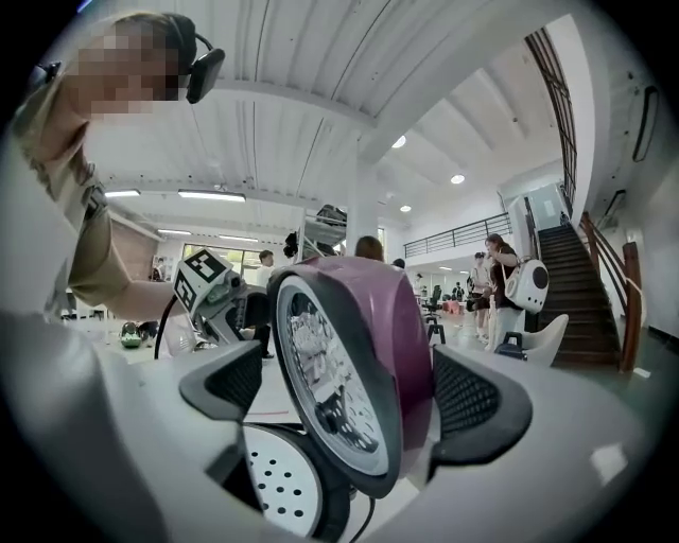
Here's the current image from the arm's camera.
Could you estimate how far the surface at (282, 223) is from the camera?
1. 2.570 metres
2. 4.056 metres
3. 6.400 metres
2

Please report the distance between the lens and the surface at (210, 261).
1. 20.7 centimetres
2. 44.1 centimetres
1

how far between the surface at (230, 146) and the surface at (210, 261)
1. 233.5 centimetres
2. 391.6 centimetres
1

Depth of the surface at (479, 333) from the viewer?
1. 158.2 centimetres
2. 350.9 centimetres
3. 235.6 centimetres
3

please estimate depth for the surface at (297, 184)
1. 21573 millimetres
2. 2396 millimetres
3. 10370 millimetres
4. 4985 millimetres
2

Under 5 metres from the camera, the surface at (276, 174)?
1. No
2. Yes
2

